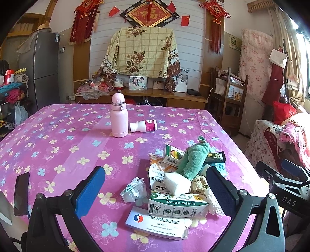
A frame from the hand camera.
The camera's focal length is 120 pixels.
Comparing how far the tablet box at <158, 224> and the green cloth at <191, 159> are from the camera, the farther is the green cloth.
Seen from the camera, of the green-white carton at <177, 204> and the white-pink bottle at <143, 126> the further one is the white-pink bottle.
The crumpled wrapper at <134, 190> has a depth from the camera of 23.6 centimeters.
